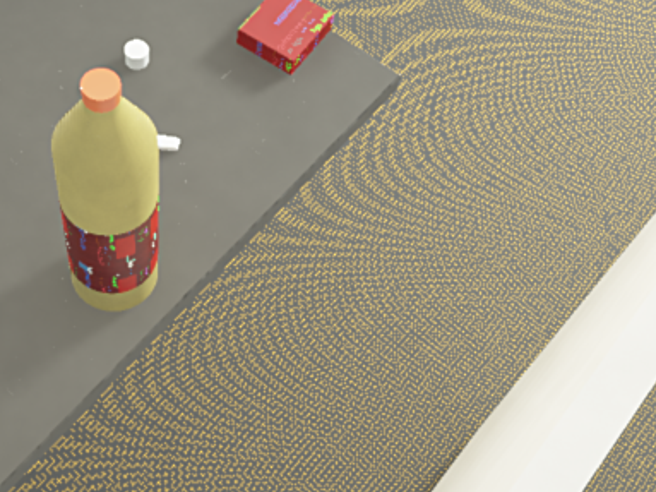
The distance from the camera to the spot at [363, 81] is 1204 mm.
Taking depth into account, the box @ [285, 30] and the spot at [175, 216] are 265 mm apart.
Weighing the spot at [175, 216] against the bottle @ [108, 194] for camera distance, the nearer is the bottle @ [108, 194].
